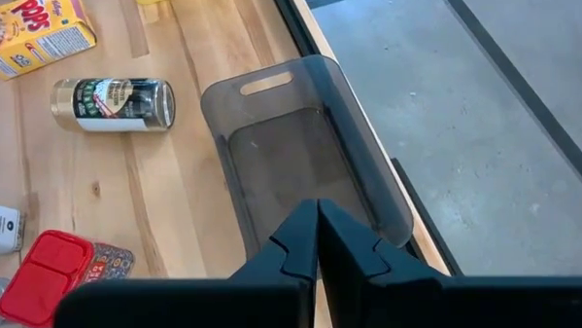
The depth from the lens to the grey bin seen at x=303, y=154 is 36.2 cm.
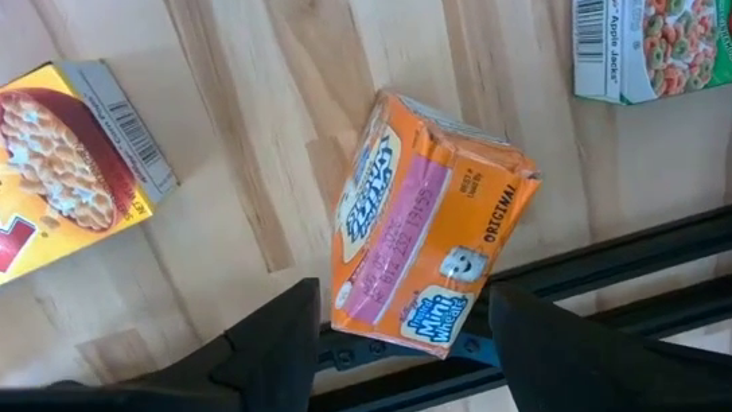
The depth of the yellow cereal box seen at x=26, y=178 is 18.5 cm.
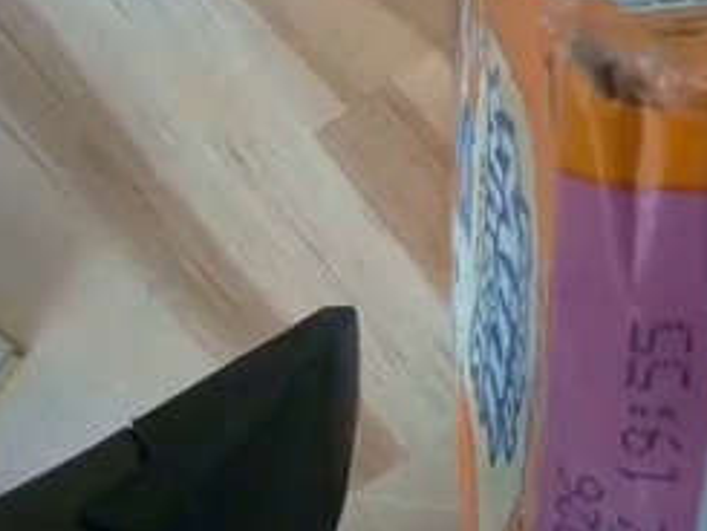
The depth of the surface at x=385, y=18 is 16.9 cm.
